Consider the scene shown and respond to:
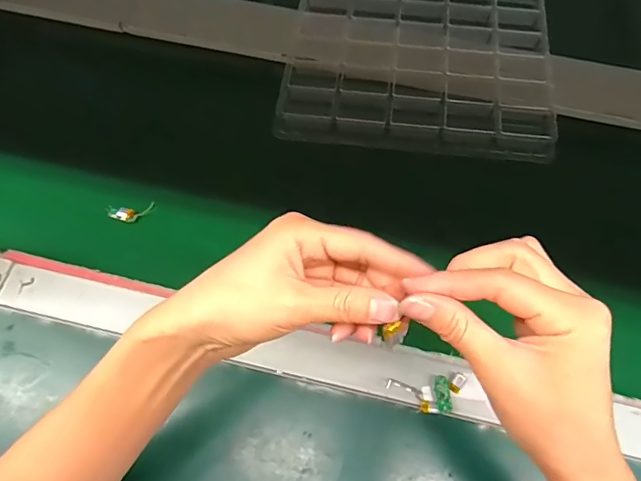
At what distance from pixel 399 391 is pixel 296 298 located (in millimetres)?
192

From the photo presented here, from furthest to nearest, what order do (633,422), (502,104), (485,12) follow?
(485,12)
(502,104)
(633,422)

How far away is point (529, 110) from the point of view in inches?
18.53

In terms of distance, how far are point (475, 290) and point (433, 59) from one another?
36.5cm

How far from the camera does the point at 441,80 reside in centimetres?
49.2

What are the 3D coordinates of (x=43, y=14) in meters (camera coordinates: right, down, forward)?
(-0.328, -0.271, 0.582)

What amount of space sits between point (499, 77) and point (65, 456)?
497 mm

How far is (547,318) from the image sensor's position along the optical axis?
19.8 cm

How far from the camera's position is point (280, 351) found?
413mm

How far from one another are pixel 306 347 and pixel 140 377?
0.176m

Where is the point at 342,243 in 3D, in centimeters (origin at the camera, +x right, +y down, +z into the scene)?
(1.2, 0.2, 24.6)

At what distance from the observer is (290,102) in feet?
1.649

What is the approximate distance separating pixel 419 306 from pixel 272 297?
7.2cm

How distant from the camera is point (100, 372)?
26.4cm

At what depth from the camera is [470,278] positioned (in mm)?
214

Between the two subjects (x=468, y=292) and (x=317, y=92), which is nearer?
(x=468, y=292)

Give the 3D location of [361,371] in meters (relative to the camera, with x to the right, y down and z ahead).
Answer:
(0.036, 0.112, 0.395)

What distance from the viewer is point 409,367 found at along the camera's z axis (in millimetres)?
388

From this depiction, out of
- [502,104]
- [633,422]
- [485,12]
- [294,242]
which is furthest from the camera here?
[485,12]

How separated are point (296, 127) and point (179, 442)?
327 mm

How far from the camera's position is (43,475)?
274mm

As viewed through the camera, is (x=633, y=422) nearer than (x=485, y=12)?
Yes

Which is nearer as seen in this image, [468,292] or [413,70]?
[468,292]
